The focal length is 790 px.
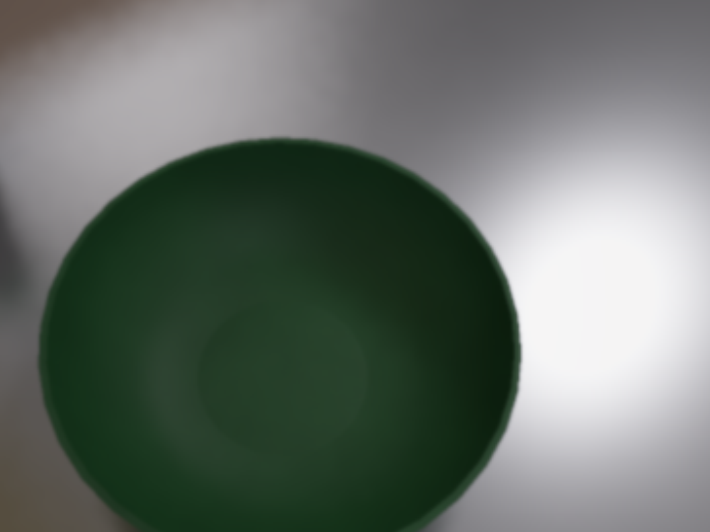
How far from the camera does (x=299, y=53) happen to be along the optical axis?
1.504 ft

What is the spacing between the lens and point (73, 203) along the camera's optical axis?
0.393 metres

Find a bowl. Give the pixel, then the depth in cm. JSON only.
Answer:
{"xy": [279, 353], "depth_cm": 35.3}

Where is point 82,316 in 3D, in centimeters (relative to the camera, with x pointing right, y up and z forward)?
(-11.3, -2.1, 32.1)

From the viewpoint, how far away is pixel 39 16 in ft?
1.512

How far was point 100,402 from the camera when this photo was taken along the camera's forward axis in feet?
1.023

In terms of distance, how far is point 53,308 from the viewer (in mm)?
302

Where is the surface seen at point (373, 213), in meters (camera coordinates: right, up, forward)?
(0.008, 0.024, 0.366)

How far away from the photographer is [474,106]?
0.446 meters

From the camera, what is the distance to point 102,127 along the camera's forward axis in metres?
0.420

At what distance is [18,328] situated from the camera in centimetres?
35.4
